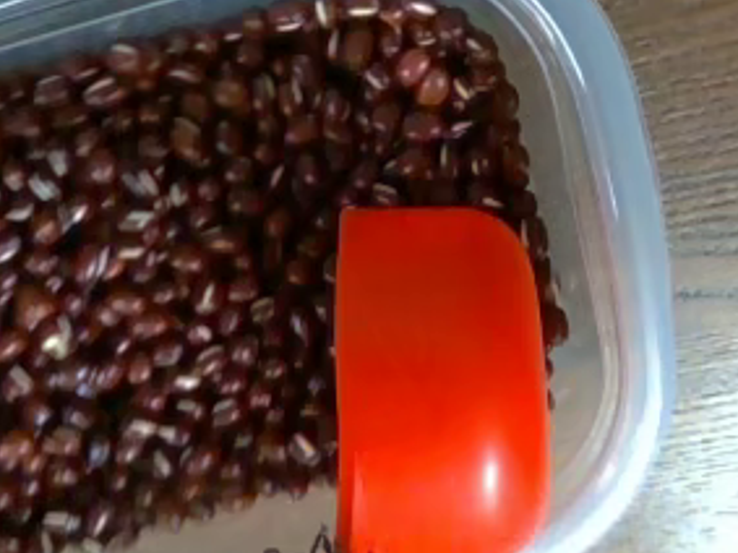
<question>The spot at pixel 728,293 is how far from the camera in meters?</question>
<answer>0.201 meters</answer>
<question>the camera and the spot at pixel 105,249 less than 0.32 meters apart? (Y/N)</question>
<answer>Y</answer>
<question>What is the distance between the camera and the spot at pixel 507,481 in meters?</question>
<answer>0.115 meters</answer>
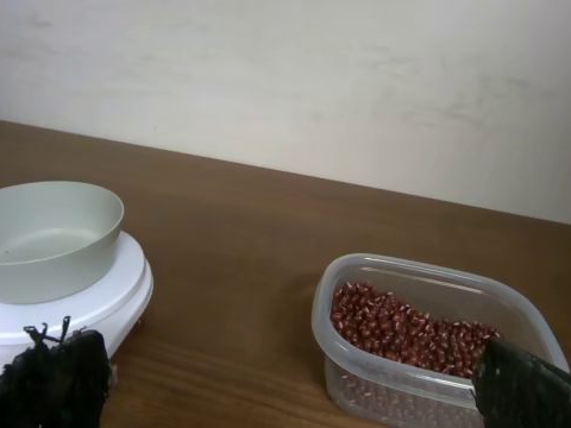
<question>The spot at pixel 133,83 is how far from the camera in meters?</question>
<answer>0.626 meters</answer>
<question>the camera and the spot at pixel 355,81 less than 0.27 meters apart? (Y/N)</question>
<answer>N</answer>
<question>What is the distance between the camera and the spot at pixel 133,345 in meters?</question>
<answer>0.305 meters</answer>
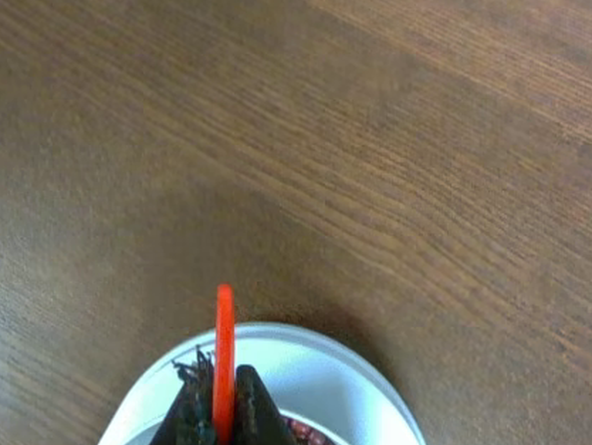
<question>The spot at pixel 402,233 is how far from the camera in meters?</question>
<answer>0.241 meters</answer>
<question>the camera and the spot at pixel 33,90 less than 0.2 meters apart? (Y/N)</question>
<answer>N</answer>
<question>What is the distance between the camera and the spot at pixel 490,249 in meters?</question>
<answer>0.241 meters</answer>
